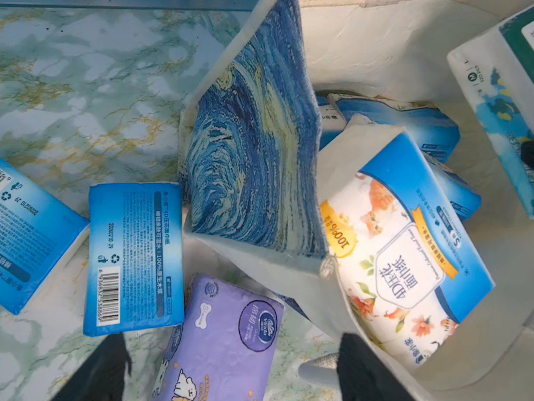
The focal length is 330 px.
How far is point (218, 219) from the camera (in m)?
0.292
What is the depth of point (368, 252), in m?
0.210
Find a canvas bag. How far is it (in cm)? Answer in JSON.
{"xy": [392, 6], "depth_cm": 24.7}
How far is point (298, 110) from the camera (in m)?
0.177
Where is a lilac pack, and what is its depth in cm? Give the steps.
Position in the image: (208, 393)
Endpoints: (167, 349), (267, 379)
Size in pixels = √((267 − 167)² + (379 − 349)²) = 104 px
True size ≈ 10.6 cm
Depth = focal length × true size / size in pixels = 330 × 10.6 / 104 = 33.6 cm
